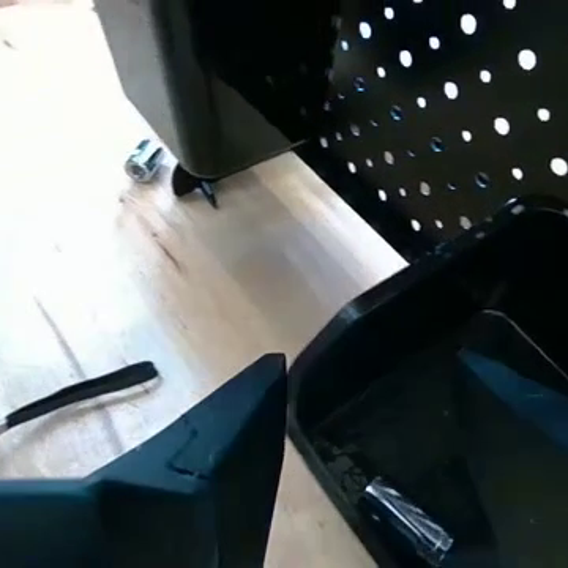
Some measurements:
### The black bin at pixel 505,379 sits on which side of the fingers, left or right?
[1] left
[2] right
2

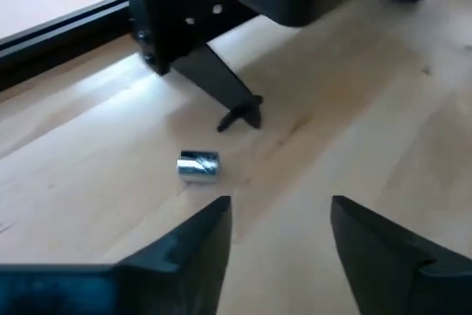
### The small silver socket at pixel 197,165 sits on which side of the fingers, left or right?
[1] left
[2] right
1

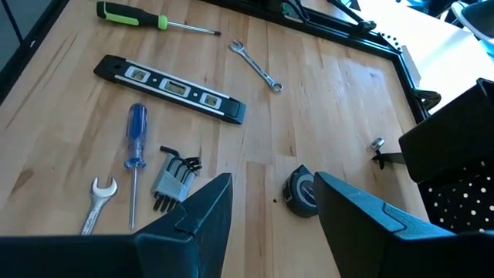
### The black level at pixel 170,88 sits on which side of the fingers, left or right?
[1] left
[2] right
1

